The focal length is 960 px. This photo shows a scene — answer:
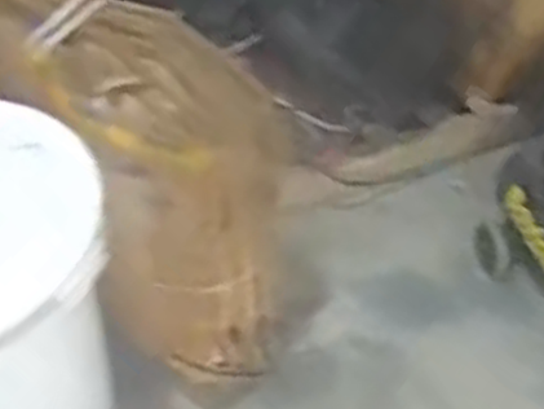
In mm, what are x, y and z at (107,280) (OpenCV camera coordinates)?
(-235, 109, 1395)

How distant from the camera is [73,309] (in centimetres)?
125.6

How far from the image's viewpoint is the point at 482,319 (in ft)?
5.36

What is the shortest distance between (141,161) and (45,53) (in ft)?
1.07

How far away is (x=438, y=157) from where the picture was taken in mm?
1952

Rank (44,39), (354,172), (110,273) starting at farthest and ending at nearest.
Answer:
(354,172), (44,39), (110,273)

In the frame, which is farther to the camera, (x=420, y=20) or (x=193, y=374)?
(x=420, y=20)

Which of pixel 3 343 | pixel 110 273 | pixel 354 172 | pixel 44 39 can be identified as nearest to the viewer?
pixel 3 343

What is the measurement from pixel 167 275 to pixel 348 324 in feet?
1.55

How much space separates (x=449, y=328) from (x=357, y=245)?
286mm

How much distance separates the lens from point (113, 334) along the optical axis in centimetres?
142.7

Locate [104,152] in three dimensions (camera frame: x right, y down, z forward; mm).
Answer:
(-232, -72, 1350)

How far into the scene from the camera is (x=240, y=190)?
1.40m

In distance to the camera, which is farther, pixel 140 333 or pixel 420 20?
pixel 420 20

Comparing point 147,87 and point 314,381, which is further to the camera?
point 314,381

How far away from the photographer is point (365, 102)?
1.98m

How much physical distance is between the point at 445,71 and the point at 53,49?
0.85m

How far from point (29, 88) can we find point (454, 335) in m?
0.81

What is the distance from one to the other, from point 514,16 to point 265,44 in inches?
21.35

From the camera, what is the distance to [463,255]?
5.881 ft

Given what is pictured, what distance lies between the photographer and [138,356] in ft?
4.83

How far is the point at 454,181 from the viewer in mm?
1910

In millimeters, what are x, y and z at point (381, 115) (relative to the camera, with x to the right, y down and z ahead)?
(228, -184, 1998)
